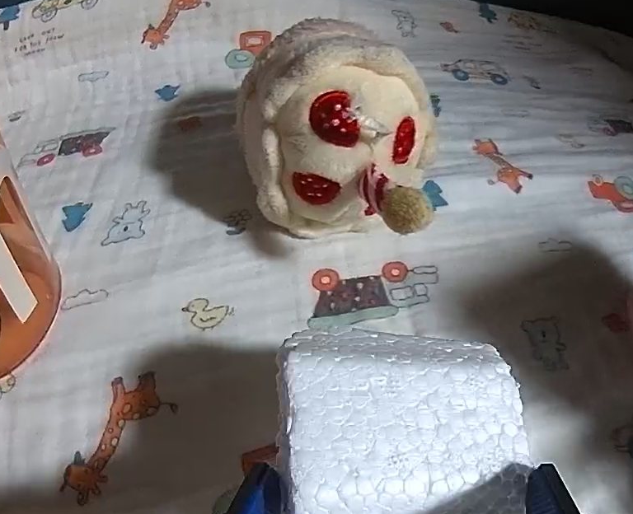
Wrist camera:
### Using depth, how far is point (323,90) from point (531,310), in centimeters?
Best guess: 12.6 centimeters.

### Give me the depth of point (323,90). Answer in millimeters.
Roughly 174 millimeters.

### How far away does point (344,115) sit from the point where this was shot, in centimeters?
The camera is 17.5 centimeters from point (344,115).

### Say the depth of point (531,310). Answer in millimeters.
I'd estimate 205 millimeters.

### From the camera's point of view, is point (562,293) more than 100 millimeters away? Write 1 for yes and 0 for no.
1

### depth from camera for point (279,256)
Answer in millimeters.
216 millimeters, roughly.

